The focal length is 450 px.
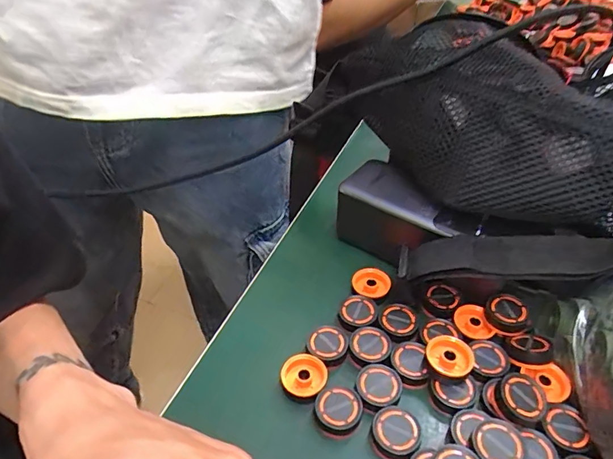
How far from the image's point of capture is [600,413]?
0.216 meters

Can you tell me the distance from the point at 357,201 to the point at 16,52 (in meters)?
0.278

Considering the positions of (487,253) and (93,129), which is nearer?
(487,253)

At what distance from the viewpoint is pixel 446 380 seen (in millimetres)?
250

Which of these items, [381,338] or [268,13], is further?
[268,13]

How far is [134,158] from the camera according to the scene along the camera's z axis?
0.451 metres

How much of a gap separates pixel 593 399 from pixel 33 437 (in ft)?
0.857

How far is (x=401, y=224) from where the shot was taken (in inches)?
11.87

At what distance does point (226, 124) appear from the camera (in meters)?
0.437

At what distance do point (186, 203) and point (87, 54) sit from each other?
0.183m

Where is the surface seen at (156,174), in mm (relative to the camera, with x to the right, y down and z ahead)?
(-153, -57, 462)

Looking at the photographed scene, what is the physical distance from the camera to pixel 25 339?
29.2 cm

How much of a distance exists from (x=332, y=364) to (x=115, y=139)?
1.003ft

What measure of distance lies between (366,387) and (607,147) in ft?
0.594

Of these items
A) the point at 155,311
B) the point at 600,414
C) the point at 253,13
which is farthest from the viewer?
the point at 155,311

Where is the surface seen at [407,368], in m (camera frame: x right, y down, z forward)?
(0.059, 0.080, 0.262)

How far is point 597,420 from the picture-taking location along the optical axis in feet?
0.715

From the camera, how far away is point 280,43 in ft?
1.346

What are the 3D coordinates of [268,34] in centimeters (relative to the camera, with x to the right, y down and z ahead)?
(-3.3, -17.1, 39.6)

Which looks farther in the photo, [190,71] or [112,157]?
[112,157]

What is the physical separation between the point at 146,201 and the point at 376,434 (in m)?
0.379

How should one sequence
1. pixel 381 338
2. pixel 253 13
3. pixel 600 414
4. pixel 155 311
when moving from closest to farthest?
pixel 600 414, pixel 381 338, pixel 253 13, pixel 155 311

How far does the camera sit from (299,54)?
1.431ft
